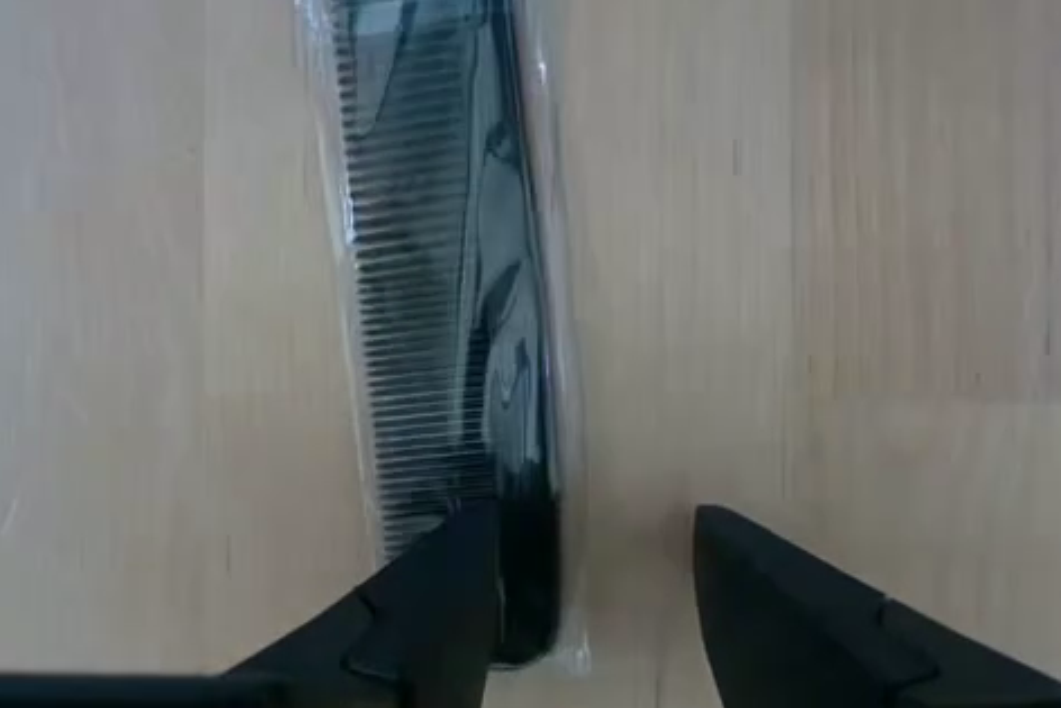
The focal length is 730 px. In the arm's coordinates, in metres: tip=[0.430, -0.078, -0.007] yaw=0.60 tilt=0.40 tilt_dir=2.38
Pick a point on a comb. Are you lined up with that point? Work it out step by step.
Comb: pixel (524, 556)
Where the gripper would land: (593, 534)
Error right in the picture ≈ -0.010 m
Error up in the picture ≈ -0.003 m
Picture right, in the arm's axes = (cos(yaw), sin(yaw)) = (cos(0.60), sin(0.60)) = (0.825, 0.565)
Picture up, in the arm's axes = (-sin(yaw), cos(yaw)) = (-0.565, 0.825)
Move = error right * picture right + error up * picture up = -0.010 * (0.825, 0.565) + (-0.003) * (-0.565, 0.825) = (-0.007, -0.008) m
Goal = tip + move = (0.430, -0.078) + (-0.007, -0.008) = (0.423, -0.086) m
Distance to move = sqrt((-0.007)^2 + (-0.008)^2) = 0.011 m
Lined up (within 0.02 m)? 0.011 < 0.02, so yes
